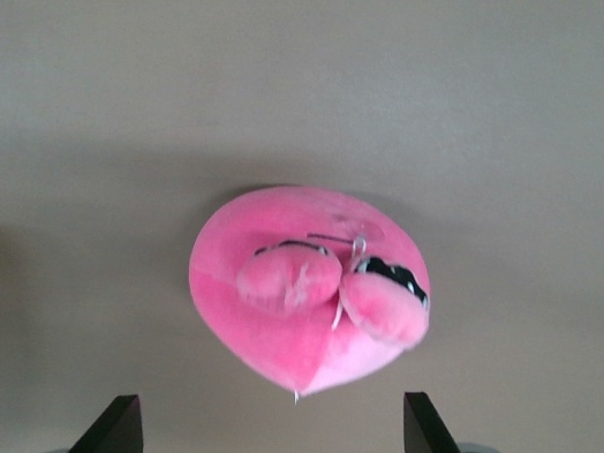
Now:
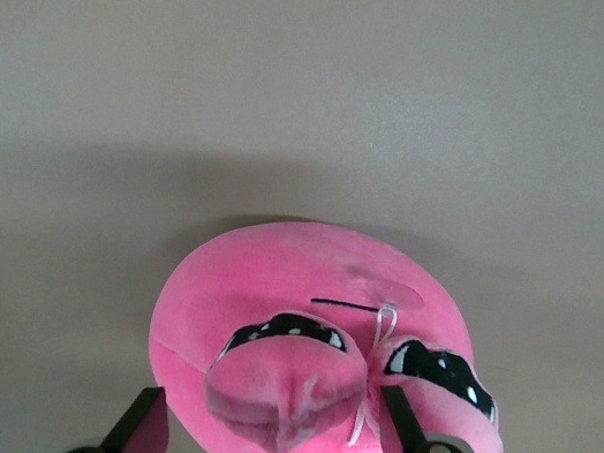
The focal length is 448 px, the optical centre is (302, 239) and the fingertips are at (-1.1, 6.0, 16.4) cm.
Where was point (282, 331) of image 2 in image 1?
[289, 246]
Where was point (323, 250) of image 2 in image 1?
[316, 203]
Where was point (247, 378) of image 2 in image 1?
[265, 269]
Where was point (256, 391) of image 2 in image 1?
[271, 275]
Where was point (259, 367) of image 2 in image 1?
[273, 262]
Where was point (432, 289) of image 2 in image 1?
[397, 234]
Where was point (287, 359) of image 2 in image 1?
[290, 255]
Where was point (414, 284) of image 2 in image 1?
[382, 227]
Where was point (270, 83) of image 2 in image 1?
[276, 80]
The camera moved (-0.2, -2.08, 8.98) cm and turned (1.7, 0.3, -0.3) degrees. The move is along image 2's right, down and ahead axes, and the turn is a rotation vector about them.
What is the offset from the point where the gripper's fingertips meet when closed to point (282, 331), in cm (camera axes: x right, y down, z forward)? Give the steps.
Same point in image 1: (289, 246)
Lens distortion: small
Corrected for the turn = (289, 246) rotated by (-1.7, -0.3, 0.3) degrees = (287, 259)
Shift in y = 259 - 331 = -72 px
Pixels from centre = 259 - 239 = 20 px
Depth = (focal length * move down - pixels from centre * move ahead) / shift = (448 * (-2.08) - 20 * 8.98) / (-72) = (-931.84 - 179.6) / (-72) = -1111.44 / (-72) = 15.4 cm
Right of the camera = (x - centre x) * depth / focal length = (282 - 302) * 15.4 / 448 = -0.7 cm
Down from the camera = (y - centre y) * depth / focal length = (331 - 239) * 15.4 / 448 = 3.2 cm
Offset = (right, down, depth) - fingertips = (-0.7, 3.2, 15.4) - (-1.1, 6.0, 16.4) = (0.4, -2.8, -1.0) cm
If I closed now, would that point be between the fingertips? no
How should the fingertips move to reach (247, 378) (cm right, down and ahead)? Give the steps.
Same point in image 1: (265, 269)
Lens distortion: small
Corrected for the turn = (265, 269) rotated by (-1.7, -0.3, 0.3) degrees = (262, 282)
Shift in y = 282 - 378 = -96 px
Pixels from centre = 282 - 239 = 43 px
Depth = (focal length * move down - pixels from centre * move ahead) / shift = (448 * (-2.08) - 43 * 8.98) / (-96) = (-931.84 - 386.14) / (-96) = -1317.98 / (-96) = 13.7 cm
Right of the camera = (x - centre x) * depth / focal length = (247 - 302) * 13.7 / 448 = -1.7 cm
Down from the camera = (y - centre y) * depth / focal length = (378 - 239) * 13.7 / 448 = 4.3 cm
Offset = (right, down, depth) - fingertips = (-1.7, 4.3, 13.7) - (-1.1, 6.0, 16.4) = (-0.6, -1.7, -2.7) cm
If I closed now, would that point be between the fingertips? no
